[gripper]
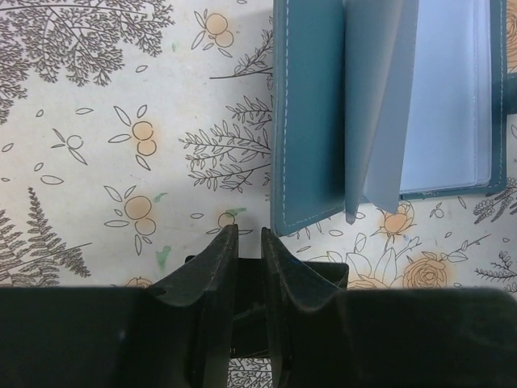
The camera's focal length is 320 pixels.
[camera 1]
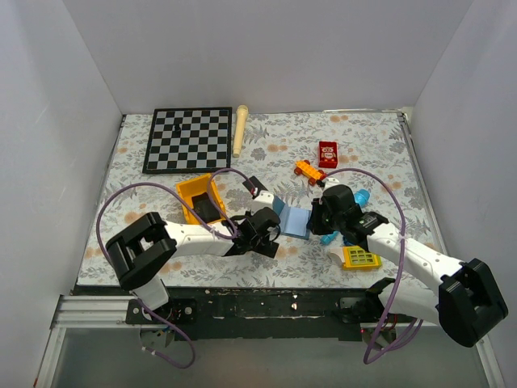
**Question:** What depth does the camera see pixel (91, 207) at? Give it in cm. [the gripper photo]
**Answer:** 15.0 centimeters

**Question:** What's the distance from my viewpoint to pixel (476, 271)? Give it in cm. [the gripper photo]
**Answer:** 17.6 centimeters

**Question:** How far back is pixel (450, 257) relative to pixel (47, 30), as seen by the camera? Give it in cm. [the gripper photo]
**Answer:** 3.3 centimeters

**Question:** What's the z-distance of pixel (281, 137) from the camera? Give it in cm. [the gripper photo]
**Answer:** 9.8 centimeters

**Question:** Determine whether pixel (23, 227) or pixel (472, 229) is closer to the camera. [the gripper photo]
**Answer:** pixel (23, 227)

